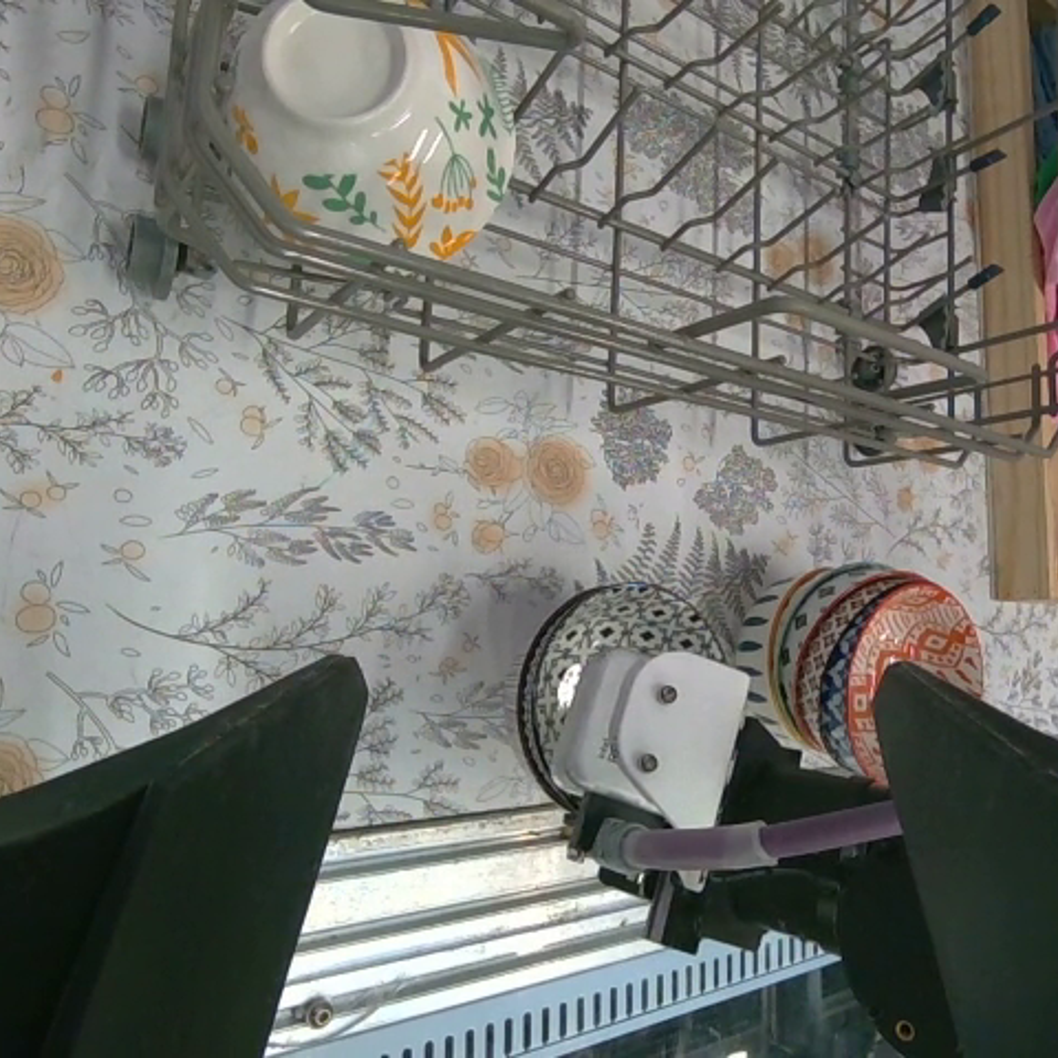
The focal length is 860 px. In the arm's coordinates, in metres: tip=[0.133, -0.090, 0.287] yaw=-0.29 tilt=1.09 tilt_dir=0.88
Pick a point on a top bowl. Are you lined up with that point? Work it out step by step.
Top bowl: pixel (375, 126)
Where the gripper would land if lowered vertically: (235, 627)
Gap right in the image ≈ 0.014 m
Gap up in the image ≈ 0.181 m
Image right, in the arm's axes = (cos(yaw), sin(yaw)) = (cos(-0.29), sin(-0.29)) = (0.958, -0.286)
Image up, in the arm's axes = (-sin(yaw), cos(yaw)) = (0.286, 0.958)
Move = gap right · image right + gap up · image up = 0.014 · (0.958, -0.286) + 0.181 · (0.286, 0.958) = (0.065, 0.169) m
New position = tip + move = (0.133, -0.090) + (0.065, 0.169) = (0.198, 0.079) m
Distance to move = √(0.065² + 0.169²) = 0.181 m
Lined up (within 0.02 m)? 0.181 ≥ 0.02, so no
